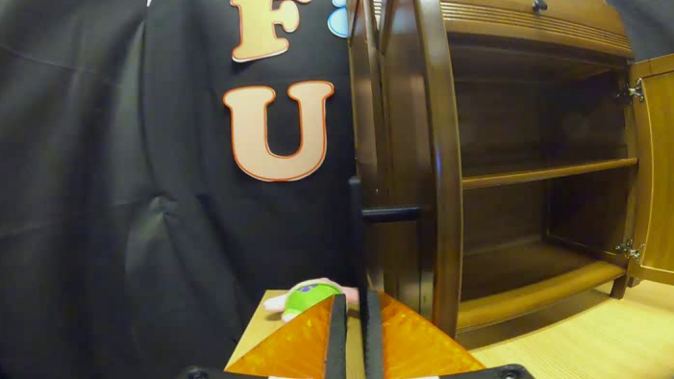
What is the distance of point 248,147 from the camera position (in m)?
0.892

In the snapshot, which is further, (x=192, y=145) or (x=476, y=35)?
(x=192, y=145)

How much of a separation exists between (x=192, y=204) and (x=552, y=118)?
114.5 cm

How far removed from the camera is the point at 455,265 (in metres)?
0.139

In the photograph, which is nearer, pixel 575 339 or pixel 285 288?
pixel 575 339

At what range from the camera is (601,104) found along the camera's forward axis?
49.8 centimetres

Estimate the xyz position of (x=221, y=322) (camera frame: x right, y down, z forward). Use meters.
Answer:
(-0.407, 0.544, 0.945)

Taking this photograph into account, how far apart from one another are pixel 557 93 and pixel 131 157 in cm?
122.9

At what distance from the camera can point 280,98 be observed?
0.861m

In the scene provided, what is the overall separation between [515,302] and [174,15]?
1.363 metres

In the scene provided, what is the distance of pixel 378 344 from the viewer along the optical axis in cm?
9.2

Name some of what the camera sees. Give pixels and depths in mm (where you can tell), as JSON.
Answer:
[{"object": "thin dark door handle", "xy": [389, 215]}, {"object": "small green plush toy", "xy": [307, 296], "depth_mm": 636}]

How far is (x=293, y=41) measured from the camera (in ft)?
2.743

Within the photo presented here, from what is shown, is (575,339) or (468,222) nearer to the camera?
(575,339)

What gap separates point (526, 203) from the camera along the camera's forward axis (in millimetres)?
800

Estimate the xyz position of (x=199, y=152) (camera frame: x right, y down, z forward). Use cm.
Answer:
(-45.7, -12.7, 94.1)

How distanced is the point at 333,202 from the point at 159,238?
1.790ft

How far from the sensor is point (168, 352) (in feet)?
2.237
